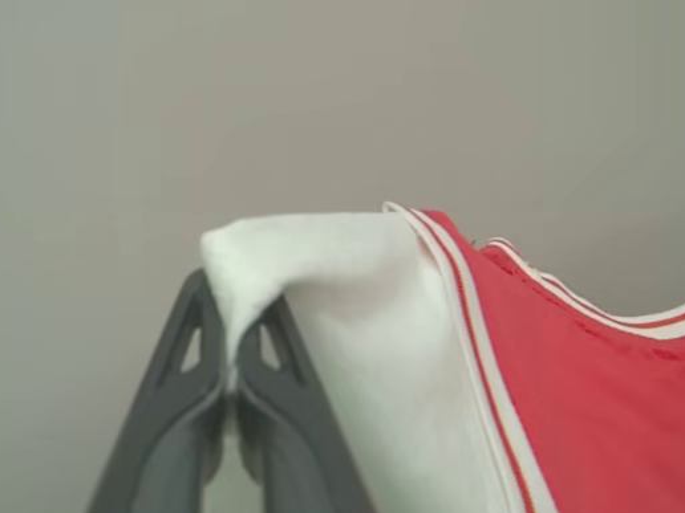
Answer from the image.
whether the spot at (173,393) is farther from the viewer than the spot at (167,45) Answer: no
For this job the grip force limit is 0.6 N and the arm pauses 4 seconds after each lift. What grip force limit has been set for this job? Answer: The grip force limit is 0.6 N.
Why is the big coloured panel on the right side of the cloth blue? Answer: It isn't blue; that panel is red.
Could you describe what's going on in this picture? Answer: A dark two-fingered gripper reaches up from the lower left and pinches a piece of white fabric. The fabric belongs to a red and white garment with striped trim, which extends off to the right. Behind it is a plain, pale greyish surface.
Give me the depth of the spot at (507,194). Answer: I'd say 45.2 cm.
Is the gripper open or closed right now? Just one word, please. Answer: Closed
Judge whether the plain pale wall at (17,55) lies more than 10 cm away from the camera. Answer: yes
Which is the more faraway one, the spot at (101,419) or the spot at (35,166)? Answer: Farther: the spot at (101,419)
